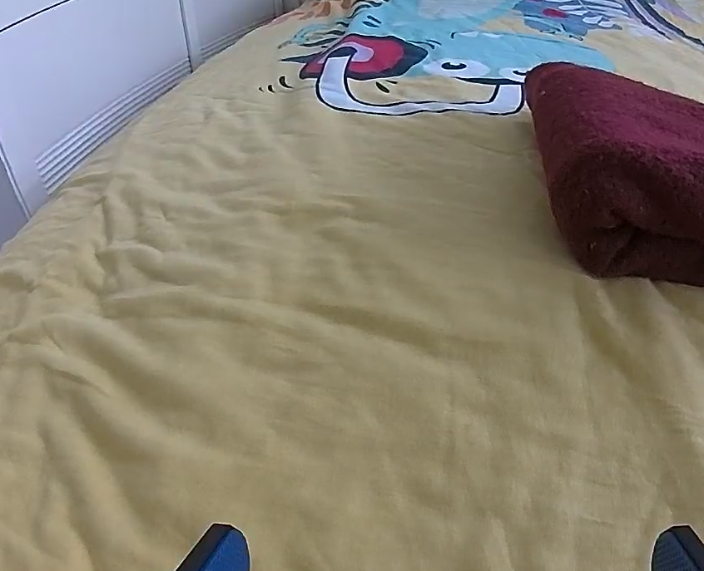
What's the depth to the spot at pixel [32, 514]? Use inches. 8.7 in or so.
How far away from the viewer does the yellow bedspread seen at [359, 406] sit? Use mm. I'd estimate 243 mm.
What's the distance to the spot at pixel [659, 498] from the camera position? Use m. Depth: 0.176 m.
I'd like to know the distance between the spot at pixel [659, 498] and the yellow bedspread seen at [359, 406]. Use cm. Straight line: 14.8 cm.
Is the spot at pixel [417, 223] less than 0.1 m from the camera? no
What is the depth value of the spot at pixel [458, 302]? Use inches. The spot at pixel [458, 302] sits about 11.2 in away.
